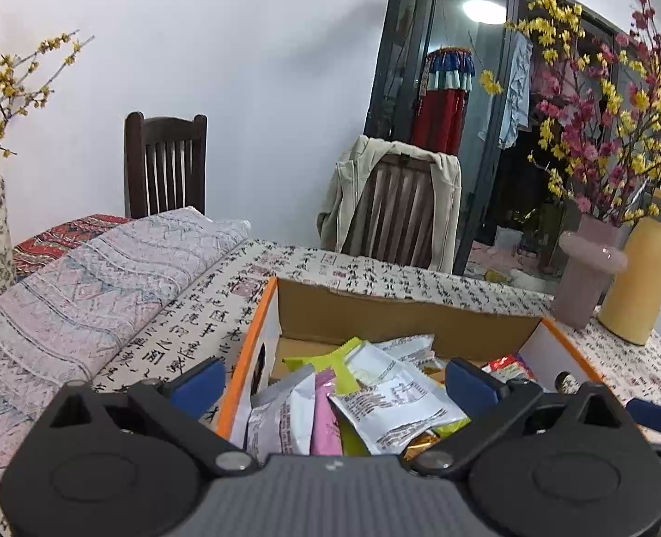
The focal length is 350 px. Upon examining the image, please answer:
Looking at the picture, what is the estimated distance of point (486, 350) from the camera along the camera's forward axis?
377mm

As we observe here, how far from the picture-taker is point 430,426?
199 millimetres

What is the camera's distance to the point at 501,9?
1551 mm

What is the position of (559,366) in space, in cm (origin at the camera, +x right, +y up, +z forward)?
(25.1, -10.6, 30.7)

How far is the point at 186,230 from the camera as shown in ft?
1.797

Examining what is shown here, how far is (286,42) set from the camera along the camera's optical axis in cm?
149.8

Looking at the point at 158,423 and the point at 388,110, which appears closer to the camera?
the point at 158,423

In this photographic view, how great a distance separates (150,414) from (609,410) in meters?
0.122

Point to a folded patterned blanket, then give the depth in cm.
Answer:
[87, 286], 35.0 cm

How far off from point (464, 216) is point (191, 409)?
218.4cm

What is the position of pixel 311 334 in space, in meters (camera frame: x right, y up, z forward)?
(-0.021, -0.071, 0.369)

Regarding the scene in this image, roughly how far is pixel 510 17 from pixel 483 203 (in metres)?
1.250

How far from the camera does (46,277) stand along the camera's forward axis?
1.057ft

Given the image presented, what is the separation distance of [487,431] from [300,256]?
21.66 inches

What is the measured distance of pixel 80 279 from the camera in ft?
1.153

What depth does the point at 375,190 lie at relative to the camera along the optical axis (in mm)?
1340

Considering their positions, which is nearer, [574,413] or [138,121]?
[574,413]

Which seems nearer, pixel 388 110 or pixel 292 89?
pixel 292 89
